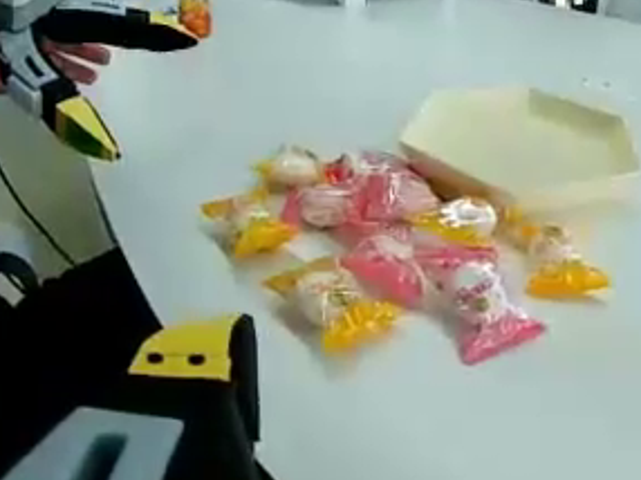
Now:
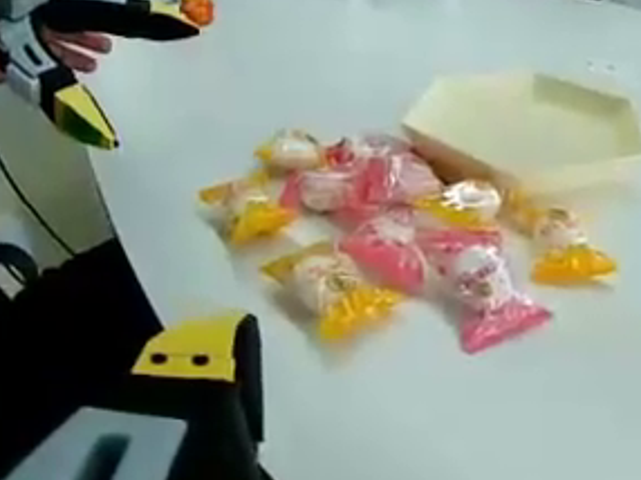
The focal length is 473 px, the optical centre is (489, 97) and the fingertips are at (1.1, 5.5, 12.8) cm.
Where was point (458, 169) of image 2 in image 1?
[455, 186]
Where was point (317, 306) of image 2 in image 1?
[319, 319]
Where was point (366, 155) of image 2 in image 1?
[365, 172]
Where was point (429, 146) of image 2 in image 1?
[426, 164]
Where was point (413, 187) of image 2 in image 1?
[411, 204]
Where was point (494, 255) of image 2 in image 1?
[490, 271]
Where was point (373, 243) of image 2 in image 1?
[373, 259]
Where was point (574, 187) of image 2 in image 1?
[569, 204]
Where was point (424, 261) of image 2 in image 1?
[423, 276]
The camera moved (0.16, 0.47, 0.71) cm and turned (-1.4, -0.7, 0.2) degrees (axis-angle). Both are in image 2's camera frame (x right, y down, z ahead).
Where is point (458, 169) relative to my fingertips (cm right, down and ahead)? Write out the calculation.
Match in image 1: (455, 186)
Lens distortion: small
Without the rotation = (455, 186) rotated by (1.4, 0.7, -0.2) degrees = (461, 174)
Disparity in y = 174 − 169 = 5 px, too small to triangulate
Depth ≈ 33.2 cm
Right of the camera = (x − centre x) × depth ÷ focal length = (458 − 489) × 33.2 ÷ 473 = -2.2 cm
Down from the camera = (y − centre y) × depth ÷ focal length = (169 − 97) × 33.2 ÷ 473 = 5.1 cm
From the fingertips = (right, down, depth) − fingertips = (-2.2, 5.1, 33.2) − (1.1, 5.5, 12.8) = (-3.3, -0.4, 20.4) cm
Would closing now pinch that exact spot? no
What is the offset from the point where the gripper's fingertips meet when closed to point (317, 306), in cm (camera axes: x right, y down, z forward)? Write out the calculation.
Match in image 1: (319, 319)
Lens distortion: too large to triangulate
Depth ≈ 20.4 cm
Right of the camera ≈ -8.4 cm
Down from the camera ≈ 10.2 cm
From the fingertips = (right, down, depth) − fingertips = (-8.4, 10.2, 20.4) − (1.1, 5.5, 12.8) = (-9.5, 4.7, 7.6) cm
Would closing now pinch that exact spot? no
